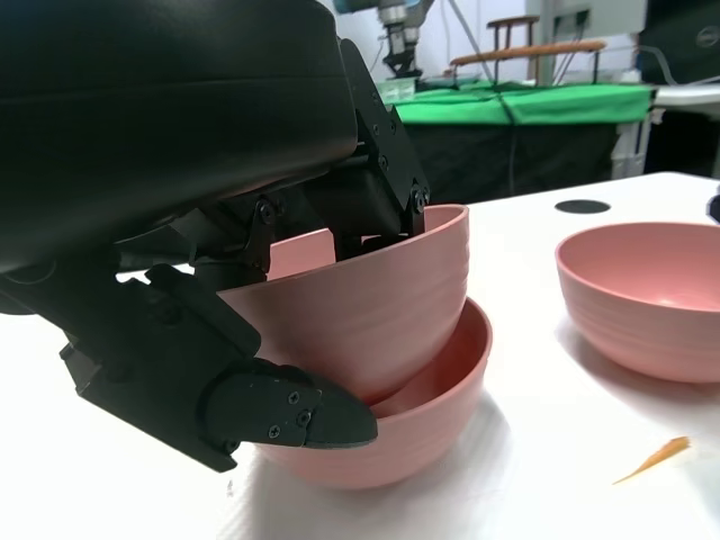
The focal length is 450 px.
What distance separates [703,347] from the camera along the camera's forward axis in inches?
7.26

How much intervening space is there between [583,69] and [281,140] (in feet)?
5.049

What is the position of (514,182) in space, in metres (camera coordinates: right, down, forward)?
(0.305, -0.179, 0.913)

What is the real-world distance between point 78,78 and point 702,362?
0.235 m

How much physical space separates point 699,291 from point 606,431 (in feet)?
0.404

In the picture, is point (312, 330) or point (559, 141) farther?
point (559, 141)

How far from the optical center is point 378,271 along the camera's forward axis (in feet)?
0.392

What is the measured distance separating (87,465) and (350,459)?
6.04 inches

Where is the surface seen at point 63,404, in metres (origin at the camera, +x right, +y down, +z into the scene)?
(-0.180, 0.080, 0.263)

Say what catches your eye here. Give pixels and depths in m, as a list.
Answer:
- held bowl [367,299]: 0.121 m
- small orange scrap [672,448]: 0.187 m

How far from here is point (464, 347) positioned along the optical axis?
0.205m

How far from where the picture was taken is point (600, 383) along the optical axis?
23.0 cm

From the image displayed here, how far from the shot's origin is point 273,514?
17.9 centimetres

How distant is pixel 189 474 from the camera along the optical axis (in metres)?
0.203

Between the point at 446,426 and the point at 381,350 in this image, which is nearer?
the point at 381,350

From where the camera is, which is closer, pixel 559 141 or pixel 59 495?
pixel 59 495

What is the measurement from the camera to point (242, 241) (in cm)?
14.1

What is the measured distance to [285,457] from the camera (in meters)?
0.152
